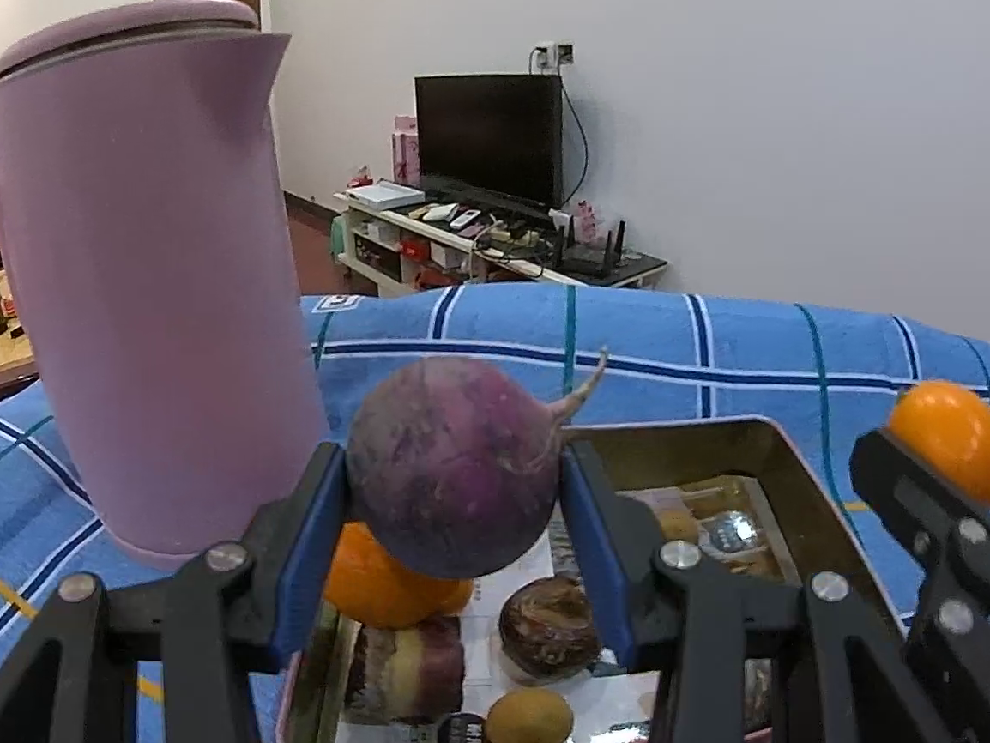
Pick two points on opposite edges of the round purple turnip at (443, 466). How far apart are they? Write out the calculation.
Physical span ≈ 4.5 cm
Endpoints: (347, 464), (560, 469)
Span in pixels = √((560 − 347)² + (469 − 464)²) = 213 px
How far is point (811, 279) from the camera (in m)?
1.15
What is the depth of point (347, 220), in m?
2.45
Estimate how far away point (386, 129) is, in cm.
262.0
